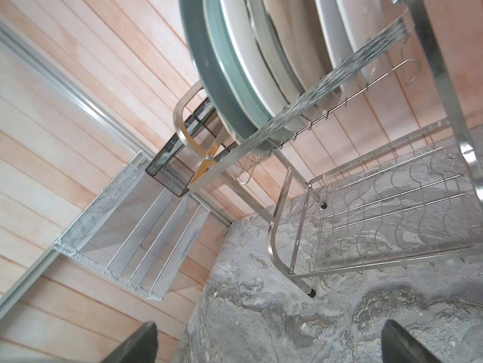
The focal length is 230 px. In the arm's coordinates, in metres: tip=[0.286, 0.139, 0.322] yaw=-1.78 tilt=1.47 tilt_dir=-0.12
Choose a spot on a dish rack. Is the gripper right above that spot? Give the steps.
Dish rack: at (383, 221)
Spot straight below the gripper: below the picture
Gap right in the picture: about 0.036 m
Gap up in the picture: about 0.326 m
Picture right, in the arm's axes = (cos(yaw), sin(yaw)) = (cos(-1.78), sin(-1.78)) = (-0.208, -0.978)
Picture up, in the arm's axes = (-sin(yaw), cos(yaw)) = (0.978, -0.208)
Move = gap right * picture right + gap up * picture up = 0.036 * (-0.208, -0.978) + 0.326 * (0.978, -0.208) = (0.311, -0.103) m
New position = tip + move = (0.286, 0.139) + (0.311, -0.103) = (0.597, 0.036) m
Length of the move = sqrt(0.311^2 + (-0.103)^2) = 0.328 m
Lined up (within 0.02 m)? 0.328 >= 0.02, so no
